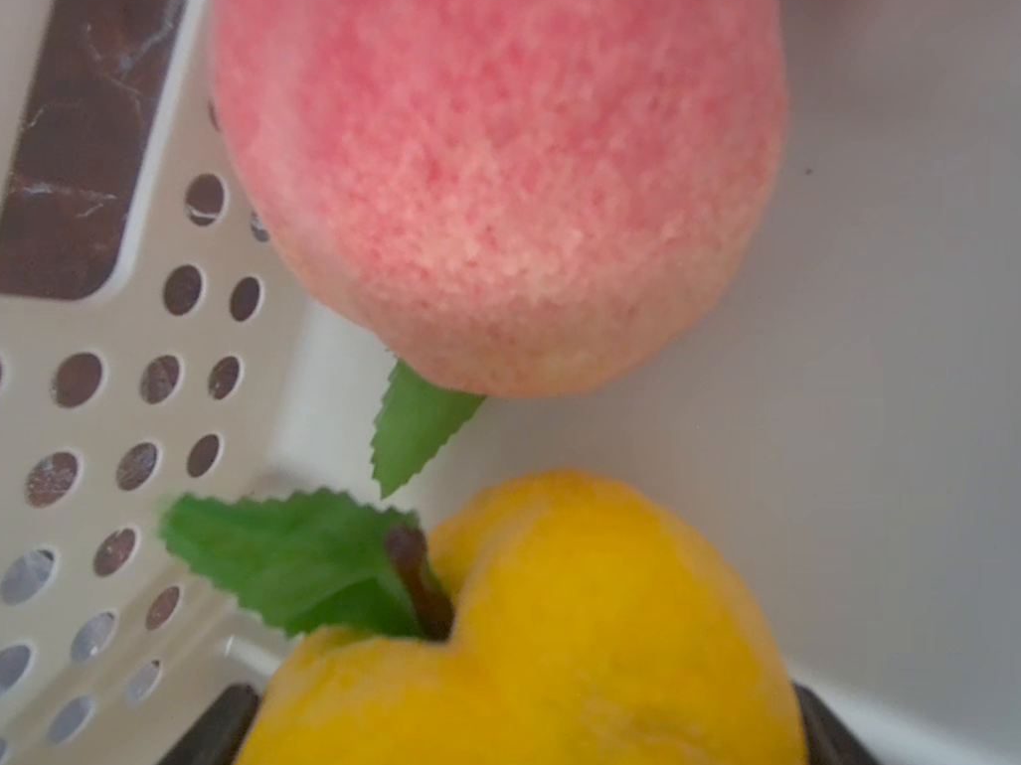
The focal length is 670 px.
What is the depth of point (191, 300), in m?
0.112
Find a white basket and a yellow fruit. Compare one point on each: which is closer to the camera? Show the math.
White basket: pixel (1020, 423), depth ≈ 10.6 cm
Yellow fruit: pixel (589, 763), depth ≈ 6.5 cm
Compare the depths: 6.5 < 10.6
Answer: yellow fruit
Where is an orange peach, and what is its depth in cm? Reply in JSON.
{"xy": [496, 56], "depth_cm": 6.3}
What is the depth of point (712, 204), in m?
0.071
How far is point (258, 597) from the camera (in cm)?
7.6
